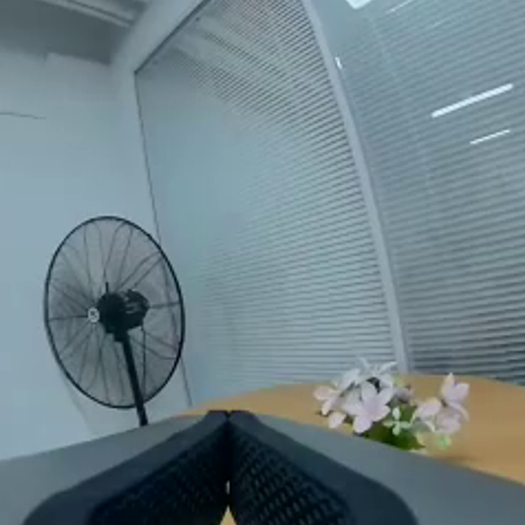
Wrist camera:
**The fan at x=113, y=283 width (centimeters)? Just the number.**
61.2

